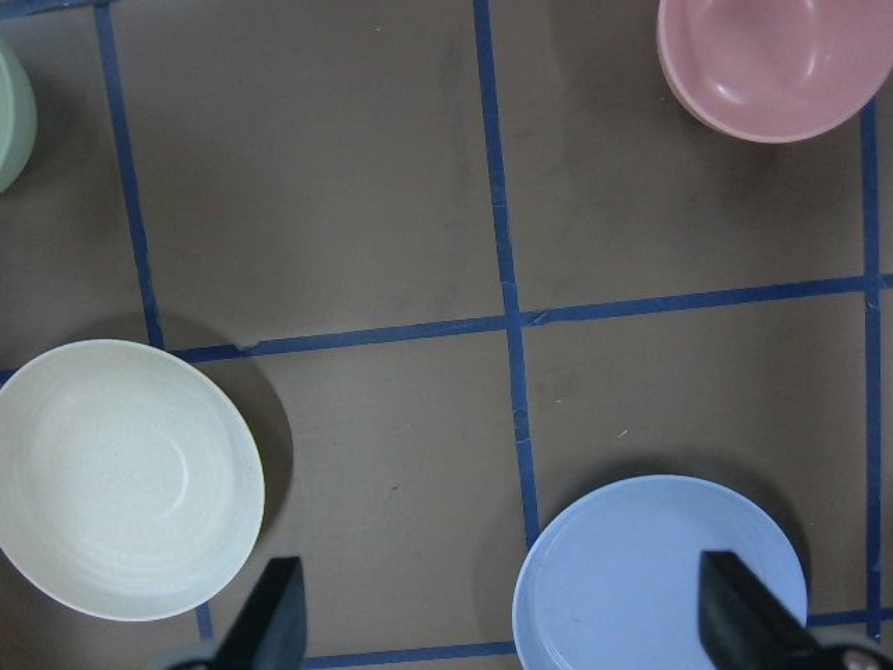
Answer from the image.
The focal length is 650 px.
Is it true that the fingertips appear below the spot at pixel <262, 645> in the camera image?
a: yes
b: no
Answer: b: no
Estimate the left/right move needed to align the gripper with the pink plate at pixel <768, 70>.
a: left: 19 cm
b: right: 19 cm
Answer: b: right: 19 cm
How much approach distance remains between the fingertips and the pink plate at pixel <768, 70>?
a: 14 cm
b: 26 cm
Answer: b: 26 cm
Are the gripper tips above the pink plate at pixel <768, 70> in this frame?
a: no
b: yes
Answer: a: no
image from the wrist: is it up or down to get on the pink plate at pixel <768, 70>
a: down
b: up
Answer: b: up
